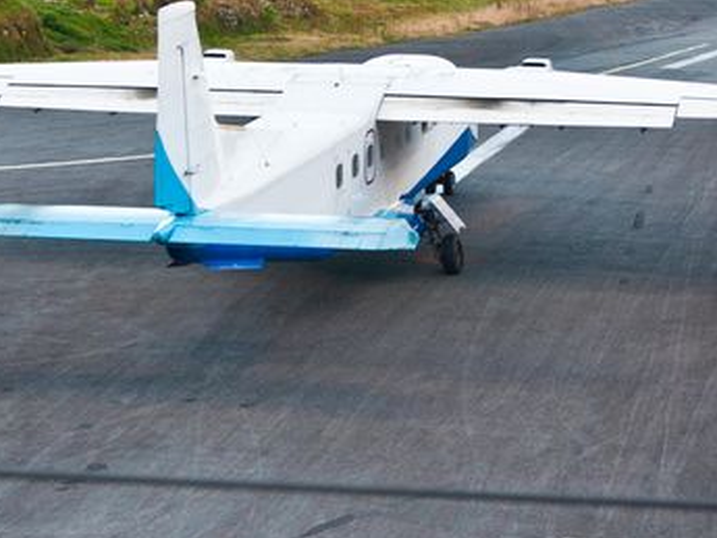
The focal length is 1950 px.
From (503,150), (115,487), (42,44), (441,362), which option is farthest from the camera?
(42,44)

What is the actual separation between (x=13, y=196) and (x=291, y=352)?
34.1ft

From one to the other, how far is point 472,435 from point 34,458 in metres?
5.69

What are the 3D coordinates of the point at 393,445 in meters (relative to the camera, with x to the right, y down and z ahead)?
(0.47, 2.30, 25.64)

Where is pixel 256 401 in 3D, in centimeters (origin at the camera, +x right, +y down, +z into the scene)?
(-139, 182, 2699)

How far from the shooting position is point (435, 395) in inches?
1078

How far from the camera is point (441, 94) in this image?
1296 inches

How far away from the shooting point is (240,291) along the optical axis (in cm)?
3140

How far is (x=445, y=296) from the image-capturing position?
31.8 meters

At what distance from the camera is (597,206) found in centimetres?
3772

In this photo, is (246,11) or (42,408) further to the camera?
(246,11)

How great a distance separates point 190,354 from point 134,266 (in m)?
4.30

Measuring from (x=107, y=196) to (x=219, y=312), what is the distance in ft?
25.9

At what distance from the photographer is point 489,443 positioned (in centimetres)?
2568

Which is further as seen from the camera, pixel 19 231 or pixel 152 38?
pixel 152 38

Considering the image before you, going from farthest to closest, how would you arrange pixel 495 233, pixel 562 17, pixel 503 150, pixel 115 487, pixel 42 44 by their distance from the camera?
pixel 562 17 → pixel 42 44 → pixel 503 150 → pixel 495 233 → pixel 115 487

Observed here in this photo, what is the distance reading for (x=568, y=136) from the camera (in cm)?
4372

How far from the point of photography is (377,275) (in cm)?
3264

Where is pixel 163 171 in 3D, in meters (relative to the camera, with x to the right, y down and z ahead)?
(-2.71, -1.36, 27.30)

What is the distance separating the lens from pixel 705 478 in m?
24.5

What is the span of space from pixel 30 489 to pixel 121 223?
4.34 meters

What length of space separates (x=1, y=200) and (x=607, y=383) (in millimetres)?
13971

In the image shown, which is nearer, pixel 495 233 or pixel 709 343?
pixel 709 343
